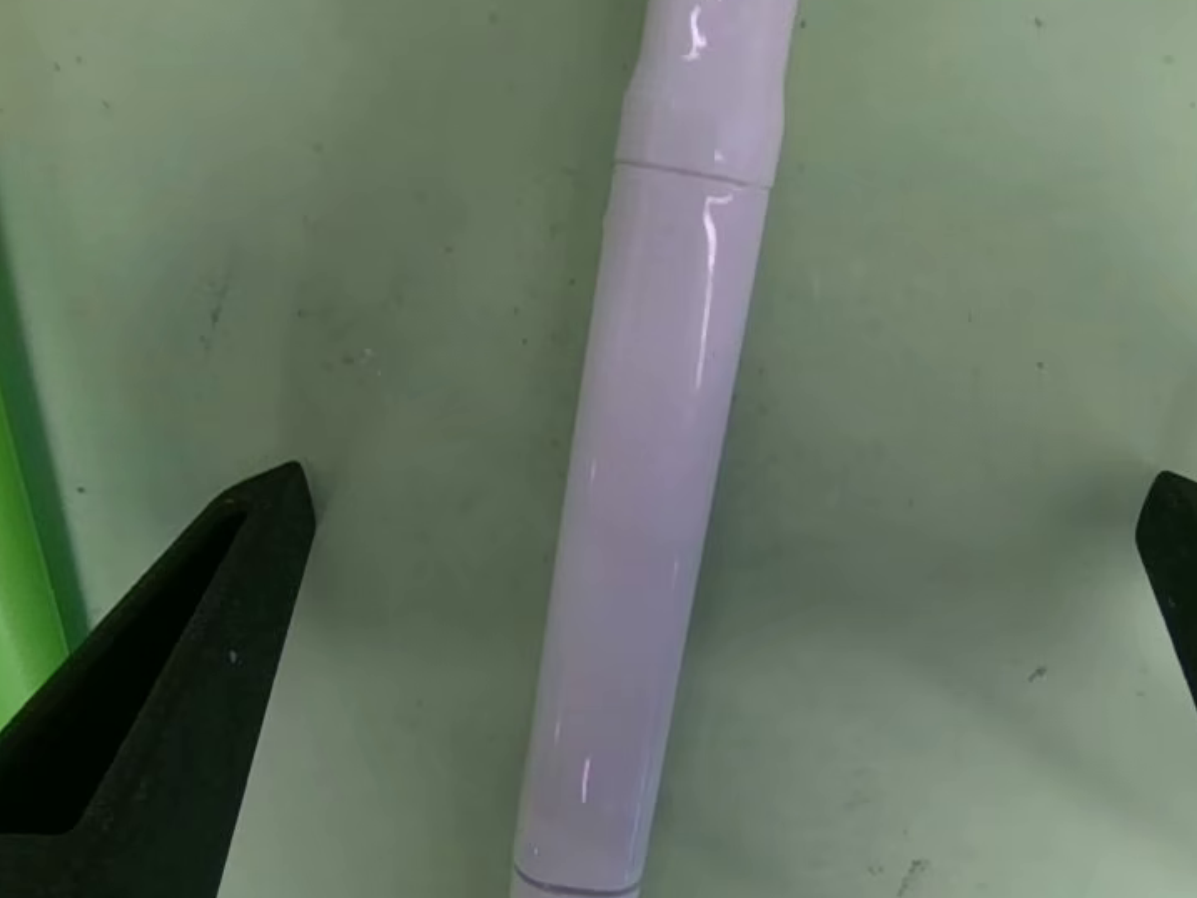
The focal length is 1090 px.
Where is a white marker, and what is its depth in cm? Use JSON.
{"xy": [707, 92], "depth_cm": 9.7}
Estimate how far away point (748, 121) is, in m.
0.10
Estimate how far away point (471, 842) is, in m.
0.14
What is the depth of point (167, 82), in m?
0.11
